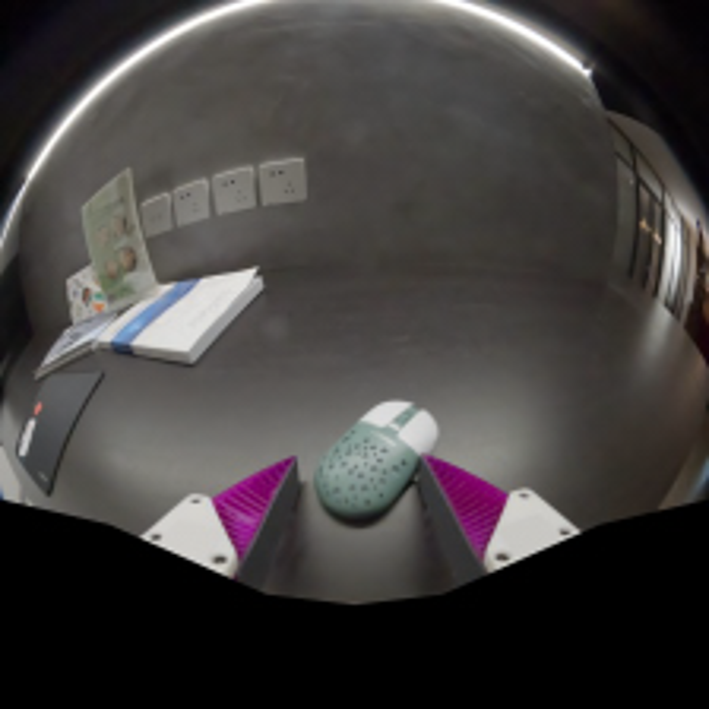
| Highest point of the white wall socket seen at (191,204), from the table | 229 mm |
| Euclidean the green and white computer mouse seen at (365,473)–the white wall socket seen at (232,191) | 547 mm |
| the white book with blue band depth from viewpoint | 357 mm |
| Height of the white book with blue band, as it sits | 37 mm |
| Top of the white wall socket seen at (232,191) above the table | 231 mm |
